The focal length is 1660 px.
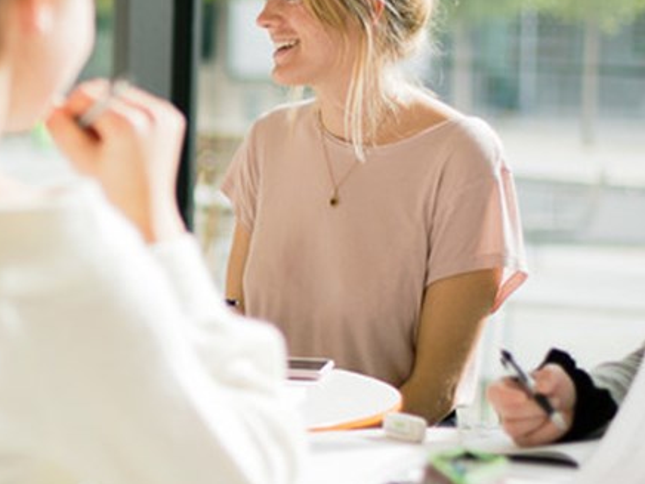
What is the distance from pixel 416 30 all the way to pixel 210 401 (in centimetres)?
151

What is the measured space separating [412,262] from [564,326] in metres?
5.47

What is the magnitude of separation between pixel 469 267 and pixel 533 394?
0.70m

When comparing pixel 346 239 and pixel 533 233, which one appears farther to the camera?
pixel 533 233

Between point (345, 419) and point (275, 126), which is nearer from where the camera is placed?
point (345, 419)

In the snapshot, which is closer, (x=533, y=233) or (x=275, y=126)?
(x=275, y=126)

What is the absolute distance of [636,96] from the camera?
8327 mm

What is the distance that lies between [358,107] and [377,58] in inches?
3.3

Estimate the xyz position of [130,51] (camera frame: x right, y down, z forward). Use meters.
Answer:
(-0.35, -0.35, 2.99)

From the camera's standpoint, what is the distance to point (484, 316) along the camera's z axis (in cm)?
252

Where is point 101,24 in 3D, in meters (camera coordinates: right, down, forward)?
(-0.43, -0.43, 3.24)

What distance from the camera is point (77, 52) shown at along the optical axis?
1356 millimetres

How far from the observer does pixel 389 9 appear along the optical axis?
2.62 metres

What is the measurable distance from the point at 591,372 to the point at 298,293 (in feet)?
2.56

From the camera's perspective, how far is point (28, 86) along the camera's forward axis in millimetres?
1320

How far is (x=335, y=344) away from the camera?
8.51 feet

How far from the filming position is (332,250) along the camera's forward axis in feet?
8.50

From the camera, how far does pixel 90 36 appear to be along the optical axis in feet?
4.56

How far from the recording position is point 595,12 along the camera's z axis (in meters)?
8.43

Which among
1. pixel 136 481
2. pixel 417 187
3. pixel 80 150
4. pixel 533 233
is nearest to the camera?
pixel 136 481

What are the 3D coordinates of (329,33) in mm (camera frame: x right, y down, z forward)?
(10, -326, 2595)

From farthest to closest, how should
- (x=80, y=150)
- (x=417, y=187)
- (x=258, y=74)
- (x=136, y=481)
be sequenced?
1. (x=258, y=74)
2. (x=417, y=187)
3. (x=80, y=150)
4. (x=136, y=481)

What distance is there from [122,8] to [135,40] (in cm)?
7
